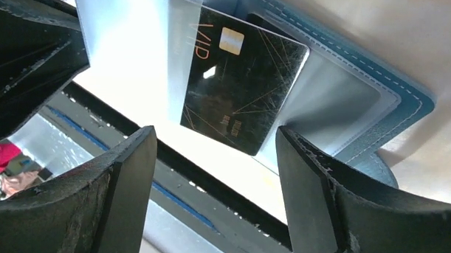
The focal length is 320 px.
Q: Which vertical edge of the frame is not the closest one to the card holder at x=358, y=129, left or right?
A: Left
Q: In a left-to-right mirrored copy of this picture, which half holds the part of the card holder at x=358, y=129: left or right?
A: Left
